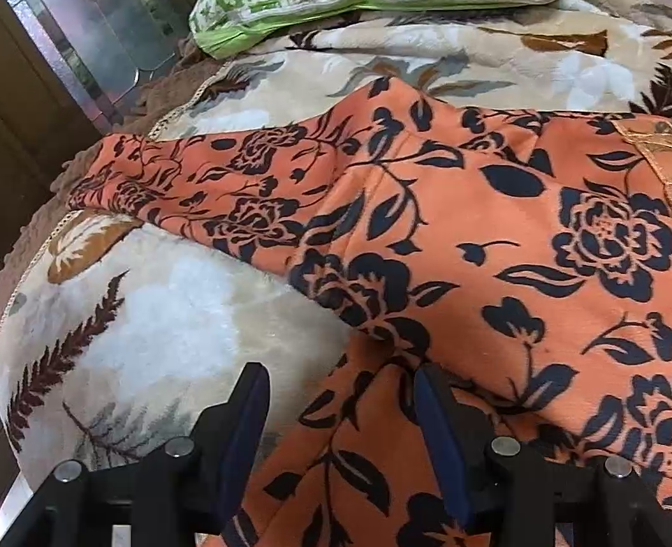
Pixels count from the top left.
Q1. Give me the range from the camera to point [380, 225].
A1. The distance from the camera to point [380, 225] is 0.185m.

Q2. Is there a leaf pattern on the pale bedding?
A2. Yes, the pale bedding has a leaf pattern.

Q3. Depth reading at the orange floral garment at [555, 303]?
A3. The orange floral garment at [555, 303] has a depth from the camera of 0.147m.

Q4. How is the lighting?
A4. Fairly even indoor light

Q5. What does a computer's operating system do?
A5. It manages the computer's hardware and lets other programs run on it.

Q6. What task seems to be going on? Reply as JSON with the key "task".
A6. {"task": "handling or folding a garment on a bed"}

